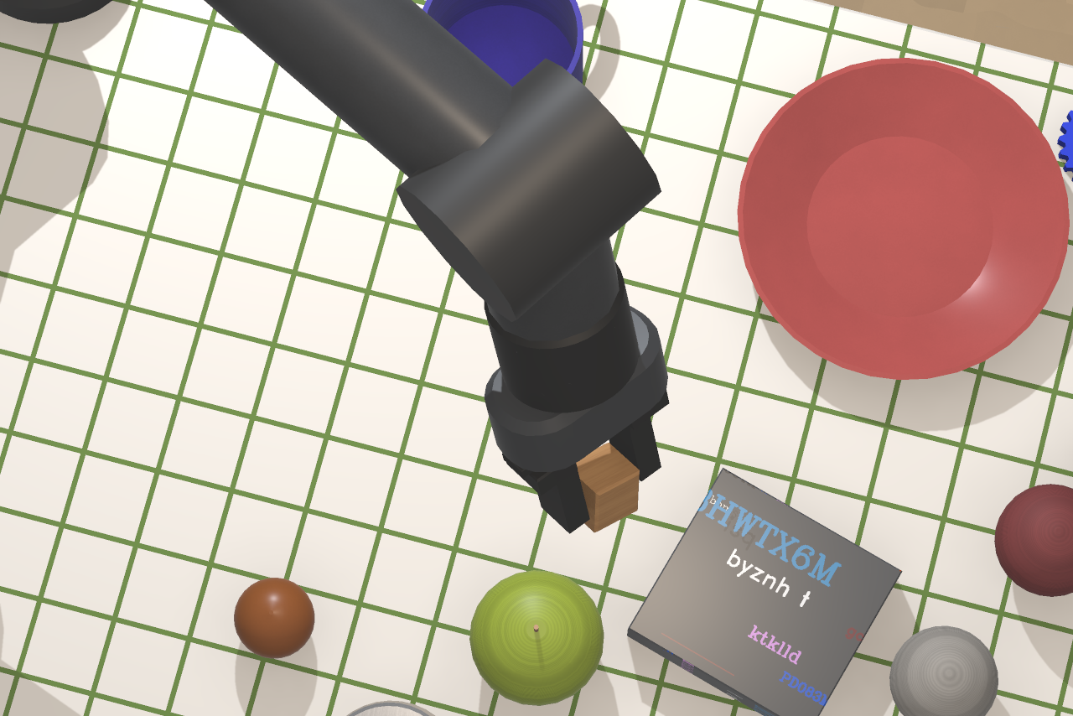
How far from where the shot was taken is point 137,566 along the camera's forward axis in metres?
1.949

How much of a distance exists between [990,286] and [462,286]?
28.7 cm

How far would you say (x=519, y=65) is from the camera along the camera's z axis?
200.1 centimetres

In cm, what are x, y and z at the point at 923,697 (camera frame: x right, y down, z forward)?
(20.1, 17.6, 188.0)

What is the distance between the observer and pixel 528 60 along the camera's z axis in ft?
6.566

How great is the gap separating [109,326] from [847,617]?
43.1 centimetres

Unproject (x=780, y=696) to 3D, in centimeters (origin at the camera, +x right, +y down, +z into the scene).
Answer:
(12.8, 17.7, 190.1)

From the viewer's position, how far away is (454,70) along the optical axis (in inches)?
64.21

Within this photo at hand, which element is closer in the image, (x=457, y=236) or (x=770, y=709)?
(x=457, y=236)

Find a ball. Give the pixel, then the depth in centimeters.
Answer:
(1038, 540), 189.0 centimeters

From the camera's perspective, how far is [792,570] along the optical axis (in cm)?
191.5

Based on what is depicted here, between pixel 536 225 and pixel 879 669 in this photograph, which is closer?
pixel 536 225

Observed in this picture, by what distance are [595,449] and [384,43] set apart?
0.288 meters

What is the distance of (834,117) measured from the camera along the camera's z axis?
1.984m

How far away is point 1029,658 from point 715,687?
16.9 centimetres

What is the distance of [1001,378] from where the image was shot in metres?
1.966

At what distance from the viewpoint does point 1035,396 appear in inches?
77.32

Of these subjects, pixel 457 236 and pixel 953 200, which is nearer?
pixel 457 236
